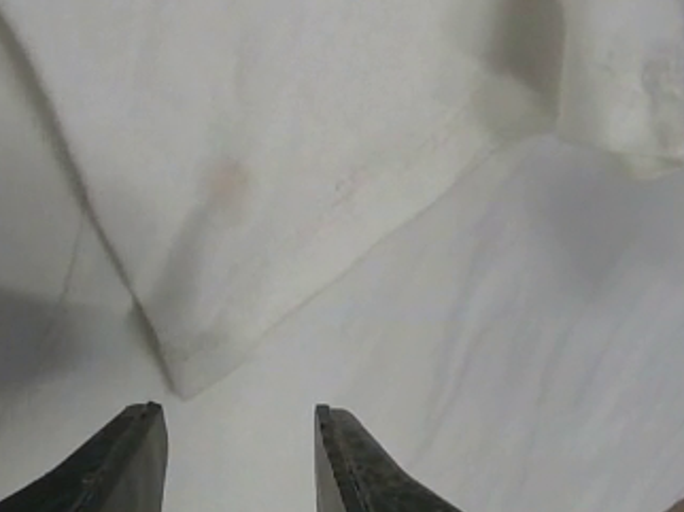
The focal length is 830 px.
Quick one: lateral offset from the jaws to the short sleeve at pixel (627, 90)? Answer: Right by 8.0 centimeters.
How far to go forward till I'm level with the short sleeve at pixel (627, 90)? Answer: About 6.5 centimeters.
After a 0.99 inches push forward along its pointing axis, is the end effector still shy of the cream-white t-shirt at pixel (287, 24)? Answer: Yes.
